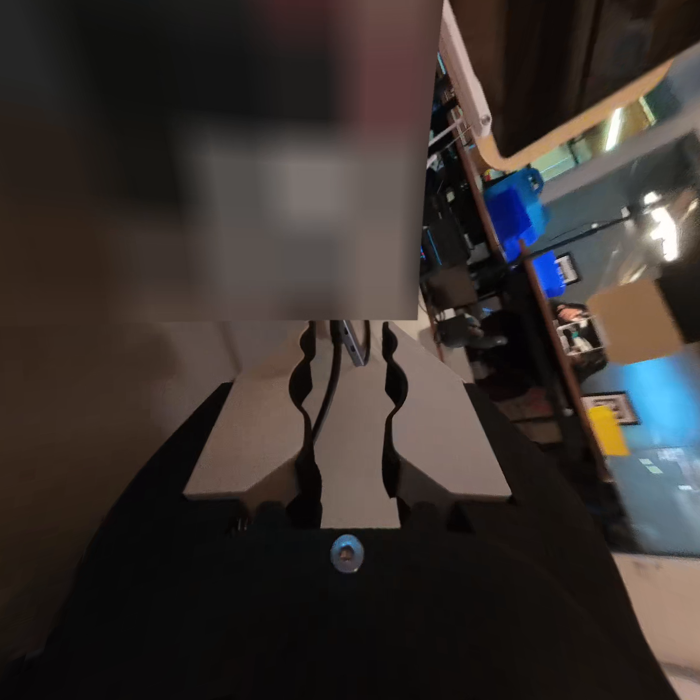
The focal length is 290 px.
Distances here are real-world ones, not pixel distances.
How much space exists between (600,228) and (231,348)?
67.11 inches

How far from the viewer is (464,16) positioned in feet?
1.178

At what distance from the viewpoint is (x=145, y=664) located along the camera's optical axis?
0.039 metres

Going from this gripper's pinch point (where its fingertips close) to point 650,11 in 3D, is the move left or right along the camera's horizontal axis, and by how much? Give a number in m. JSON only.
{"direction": "right", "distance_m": 0.347}

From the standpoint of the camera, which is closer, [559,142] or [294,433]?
[294,433]

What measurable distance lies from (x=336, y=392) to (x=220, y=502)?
0.600ft

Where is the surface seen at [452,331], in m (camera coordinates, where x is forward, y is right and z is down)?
(0.503, 0.177, -0.032)

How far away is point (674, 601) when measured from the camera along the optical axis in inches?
105.25

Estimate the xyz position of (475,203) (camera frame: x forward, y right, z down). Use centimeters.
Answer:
(174.5, 74.4, -86.8)

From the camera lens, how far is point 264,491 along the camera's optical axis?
6.5 cm

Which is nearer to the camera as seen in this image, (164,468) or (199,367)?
(164,468)

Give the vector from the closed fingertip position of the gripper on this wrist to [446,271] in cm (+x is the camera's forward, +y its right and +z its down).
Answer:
(42.5, 19.0, -14.0)

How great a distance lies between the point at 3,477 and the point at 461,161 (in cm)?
222.6

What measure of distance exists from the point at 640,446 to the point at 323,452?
3979mm

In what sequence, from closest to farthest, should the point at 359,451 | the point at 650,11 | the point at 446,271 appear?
the point at 359,451, the point at 650,11, the point at 446,271

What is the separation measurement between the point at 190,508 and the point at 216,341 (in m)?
0.124

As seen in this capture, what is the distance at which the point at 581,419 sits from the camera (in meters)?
1.347

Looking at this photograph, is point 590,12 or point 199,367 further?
point 590,12

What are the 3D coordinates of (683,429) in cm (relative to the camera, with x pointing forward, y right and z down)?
(269.4, 306.2, 73.1)

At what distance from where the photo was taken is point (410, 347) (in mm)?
112

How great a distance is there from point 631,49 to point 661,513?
401.5 cm

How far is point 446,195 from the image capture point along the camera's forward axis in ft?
7.880

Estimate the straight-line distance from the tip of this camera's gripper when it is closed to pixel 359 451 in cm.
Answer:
13.6

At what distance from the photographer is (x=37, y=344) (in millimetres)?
110

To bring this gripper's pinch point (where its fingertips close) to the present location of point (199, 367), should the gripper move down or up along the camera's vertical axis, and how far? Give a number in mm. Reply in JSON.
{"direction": "down", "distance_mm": 23}

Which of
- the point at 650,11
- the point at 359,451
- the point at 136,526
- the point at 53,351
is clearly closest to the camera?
the point at 136,526

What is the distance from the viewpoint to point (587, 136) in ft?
10.947
